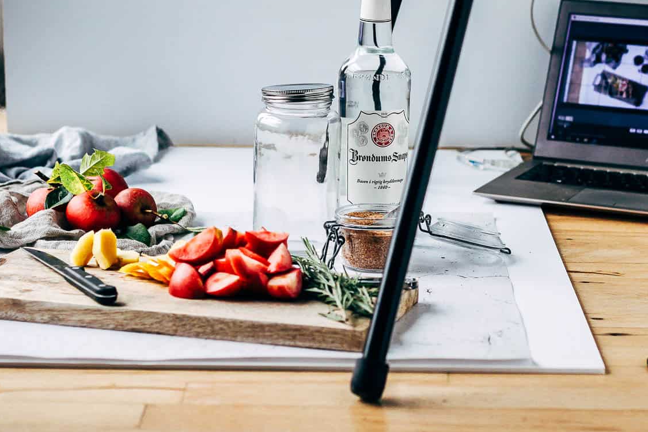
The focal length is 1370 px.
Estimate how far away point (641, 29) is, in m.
1.661
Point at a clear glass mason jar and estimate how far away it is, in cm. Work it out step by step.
Pixel: (295, 160)
Opposite edges: (292, 248), (299, 84)
Span in pixels = √((299 − 292)² + (248 − 84)²) = 164 px
Real span ≈ 16.1 cm
Depth = focal length × real span / span in pixels = 1370 × 16.1 / 164 = 134.5 cm
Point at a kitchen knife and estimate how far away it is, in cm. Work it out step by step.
Pixel: (77, 277)
Opposite edges: (24, 248), (115, 300)
Span in pixels = √((115 − 24)² + (300 − 248)²) = 105 px
Real span ≈ 8.9 cm
Depth = focal length × real span / span in pixels = 1370 × 8.9 / 105 = 116.1 cm
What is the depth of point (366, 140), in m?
1.320
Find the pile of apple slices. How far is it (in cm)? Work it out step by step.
Pixel: (226, 266)
Opposite edges: (120, 270), (297, 268)
Span in pixels = √((297 − 120)² + (270 − 268)²) = 177 px
Real span ≈ 14.9 cm
Depth = focal length × real span / span in pixels = 1370 × 14.9 / 177 = 115.3 cm
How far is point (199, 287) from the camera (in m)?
1.137
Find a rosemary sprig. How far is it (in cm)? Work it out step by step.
Pixel: (334, 287)
Opposite edges: (295, 255), (370, 317)
Span in pixels = √((370 − 295)² + (317 − 255)²) = 97 px
Real span ≈ 8.0 cm
Depth = focal length × real span / span in pixels = 1370 × 8.0 / 97 = 113.0 cm
